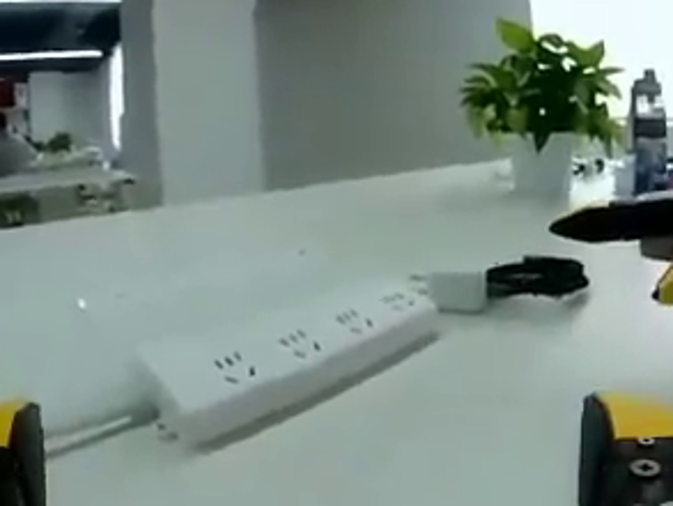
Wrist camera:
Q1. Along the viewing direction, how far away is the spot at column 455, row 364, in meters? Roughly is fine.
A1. 0.31m.

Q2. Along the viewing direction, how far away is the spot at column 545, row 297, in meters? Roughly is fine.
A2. 0.40m.

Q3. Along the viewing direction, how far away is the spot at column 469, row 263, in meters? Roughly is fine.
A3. 0.52m.

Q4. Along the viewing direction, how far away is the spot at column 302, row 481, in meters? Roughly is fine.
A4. 0.21m.

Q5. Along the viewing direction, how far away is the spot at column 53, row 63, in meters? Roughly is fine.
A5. 4.16m.

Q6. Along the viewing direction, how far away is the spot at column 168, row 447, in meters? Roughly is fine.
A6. 0.23m.

